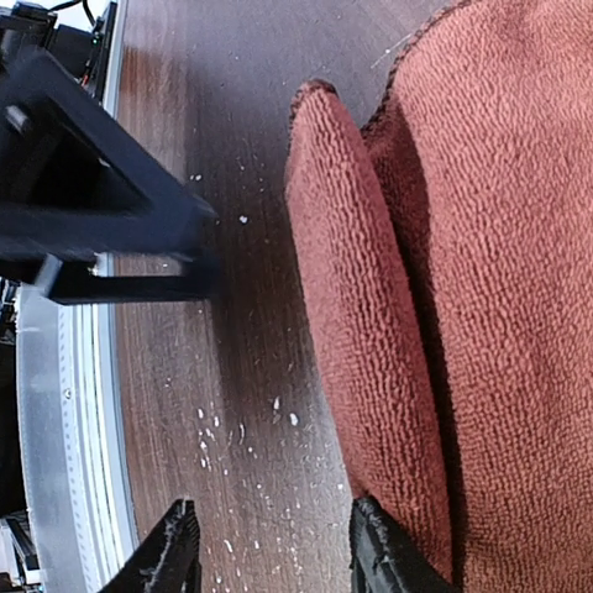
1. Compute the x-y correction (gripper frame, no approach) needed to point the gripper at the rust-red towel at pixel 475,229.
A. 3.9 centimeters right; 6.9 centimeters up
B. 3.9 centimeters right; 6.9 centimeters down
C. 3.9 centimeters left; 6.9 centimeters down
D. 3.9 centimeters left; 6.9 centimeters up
A
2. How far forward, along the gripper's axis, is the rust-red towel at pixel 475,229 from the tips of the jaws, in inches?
0.4 inches
